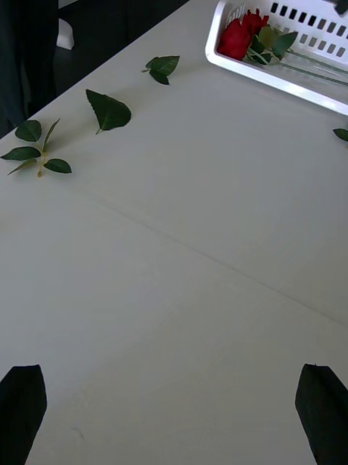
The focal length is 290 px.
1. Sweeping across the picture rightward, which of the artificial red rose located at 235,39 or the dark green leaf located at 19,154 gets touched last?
The artificial red rose.
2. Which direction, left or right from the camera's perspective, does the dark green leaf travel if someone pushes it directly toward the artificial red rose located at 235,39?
Right.
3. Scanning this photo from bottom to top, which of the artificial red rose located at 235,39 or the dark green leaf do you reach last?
The artificial red rose.
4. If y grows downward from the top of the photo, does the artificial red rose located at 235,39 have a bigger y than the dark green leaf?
No.
